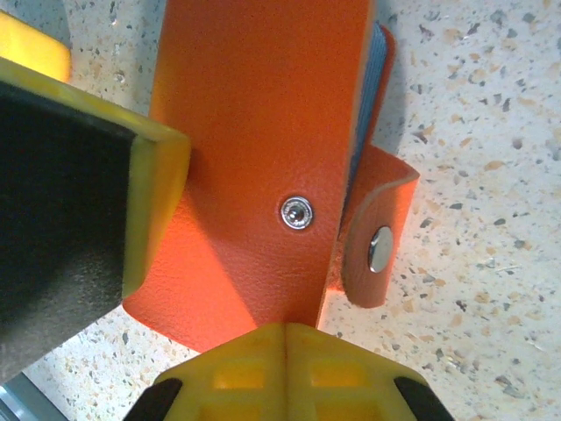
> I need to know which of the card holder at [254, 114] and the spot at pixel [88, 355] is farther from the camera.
the spot at pixel [88, 355]
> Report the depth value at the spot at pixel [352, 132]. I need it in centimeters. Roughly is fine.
~7 cm
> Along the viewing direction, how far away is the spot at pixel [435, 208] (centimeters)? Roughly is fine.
~9 cm
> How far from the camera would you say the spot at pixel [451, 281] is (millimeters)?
~86 mm
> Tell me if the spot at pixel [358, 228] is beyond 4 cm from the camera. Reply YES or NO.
YES
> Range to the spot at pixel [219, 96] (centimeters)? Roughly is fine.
~9 cm
